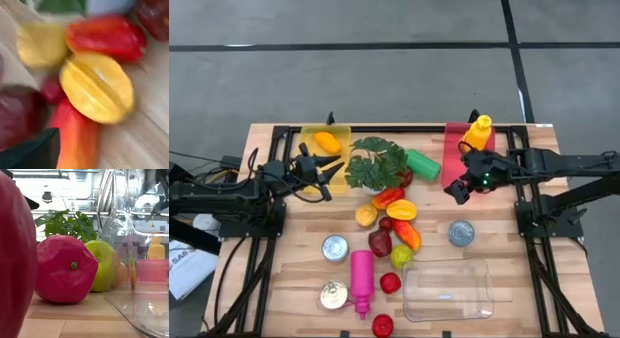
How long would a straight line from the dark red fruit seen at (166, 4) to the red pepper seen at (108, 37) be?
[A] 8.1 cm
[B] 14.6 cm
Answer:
[A]
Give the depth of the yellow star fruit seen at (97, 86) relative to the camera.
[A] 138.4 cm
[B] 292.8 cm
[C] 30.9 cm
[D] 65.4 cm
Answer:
[C]
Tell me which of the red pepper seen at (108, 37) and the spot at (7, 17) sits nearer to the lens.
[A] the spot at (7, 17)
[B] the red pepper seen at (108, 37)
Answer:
[B]
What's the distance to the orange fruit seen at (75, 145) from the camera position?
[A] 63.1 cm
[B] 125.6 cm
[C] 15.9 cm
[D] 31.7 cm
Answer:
[D]
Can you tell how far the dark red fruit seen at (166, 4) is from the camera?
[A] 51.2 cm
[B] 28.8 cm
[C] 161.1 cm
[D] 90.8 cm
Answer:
[B]
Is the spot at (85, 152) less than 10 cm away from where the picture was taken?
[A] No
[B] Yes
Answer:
[A]
